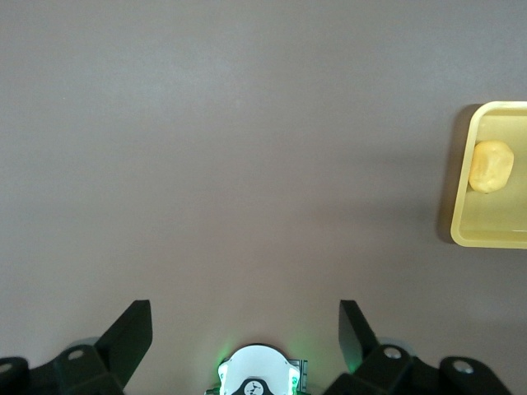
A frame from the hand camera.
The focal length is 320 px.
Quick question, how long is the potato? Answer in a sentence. It's about 91 mm long.
